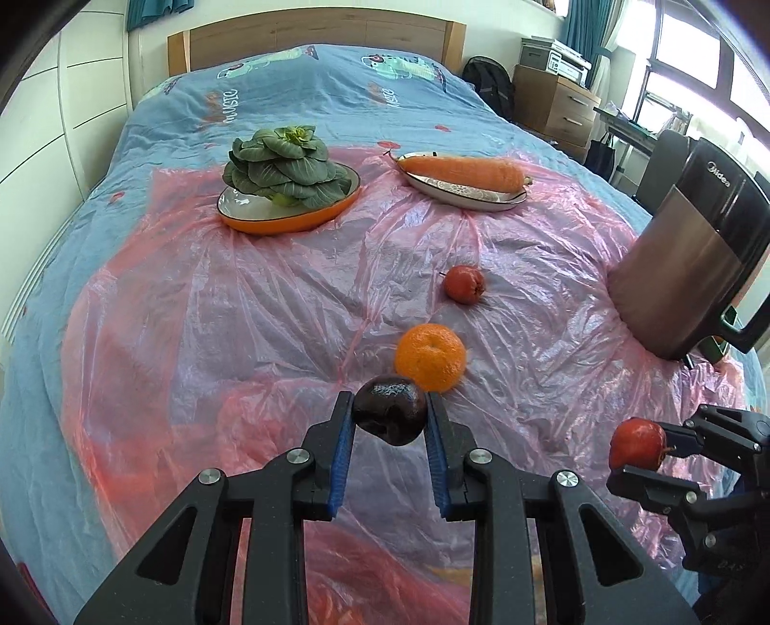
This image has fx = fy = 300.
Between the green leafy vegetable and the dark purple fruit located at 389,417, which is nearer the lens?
The dark purple fruit
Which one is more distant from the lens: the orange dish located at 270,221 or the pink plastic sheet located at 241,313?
The orange dish
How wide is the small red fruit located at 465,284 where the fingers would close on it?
3.4 cm
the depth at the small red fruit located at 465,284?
22.1 cm
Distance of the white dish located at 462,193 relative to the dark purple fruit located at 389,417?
32.3 cm
